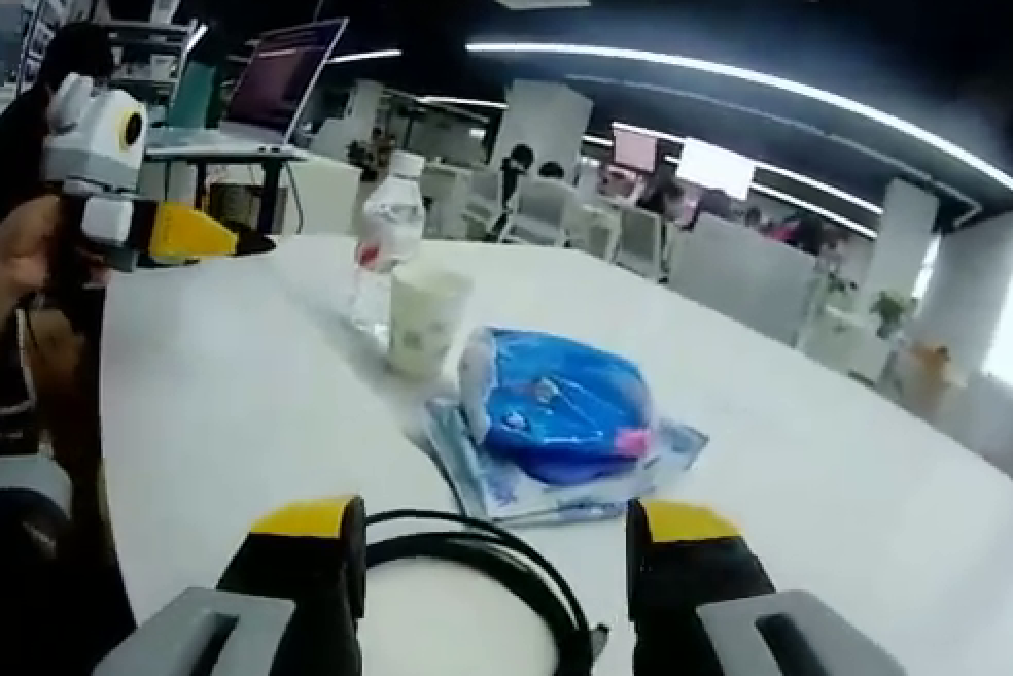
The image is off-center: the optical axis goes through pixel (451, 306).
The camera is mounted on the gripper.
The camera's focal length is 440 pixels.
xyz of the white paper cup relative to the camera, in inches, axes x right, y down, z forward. (-1.8, -0.4, 13.1)
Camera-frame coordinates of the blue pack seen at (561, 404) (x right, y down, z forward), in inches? (2.0, 2.6, 11.8)
